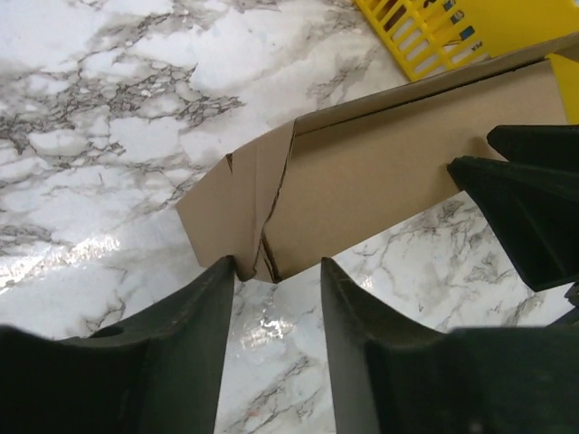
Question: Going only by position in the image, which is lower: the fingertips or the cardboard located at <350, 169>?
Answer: the fingertips

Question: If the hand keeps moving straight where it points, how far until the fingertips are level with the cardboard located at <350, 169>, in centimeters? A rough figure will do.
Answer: 5 centimetres

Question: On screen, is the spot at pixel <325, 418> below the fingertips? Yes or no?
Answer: yes

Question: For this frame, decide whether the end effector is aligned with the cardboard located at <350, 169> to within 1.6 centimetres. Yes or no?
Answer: no

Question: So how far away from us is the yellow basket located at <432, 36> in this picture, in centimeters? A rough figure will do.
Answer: 38 centimetres

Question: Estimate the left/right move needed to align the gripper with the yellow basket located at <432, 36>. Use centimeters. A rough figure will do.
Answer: 16 centimetres to the right

